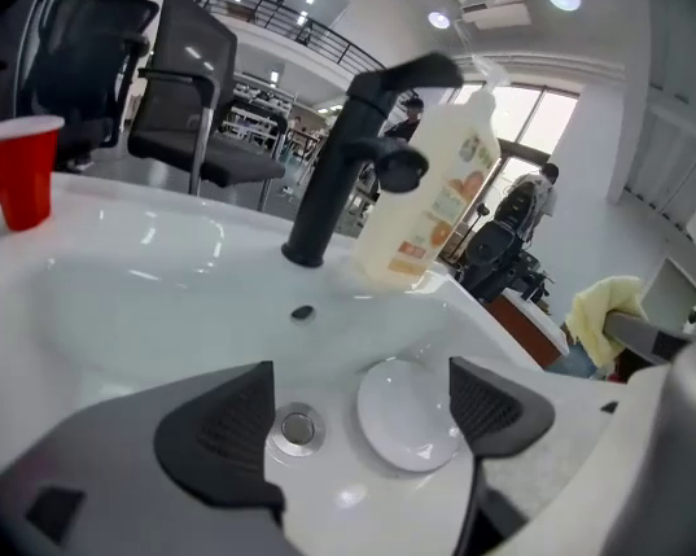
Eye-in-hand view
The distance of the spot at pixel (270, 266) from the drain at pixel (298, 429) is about seven inches.
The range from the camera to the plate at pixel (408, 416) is eight inches.
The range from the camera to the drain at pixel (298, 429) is seven inches.
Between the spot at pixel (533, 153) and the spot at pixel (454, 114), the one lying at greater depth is the spot at pixel (533, 153).
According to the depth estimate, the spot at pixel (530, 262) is seventy-three inches from the camera.
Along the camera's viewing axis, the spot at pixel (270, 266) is seven inches out.
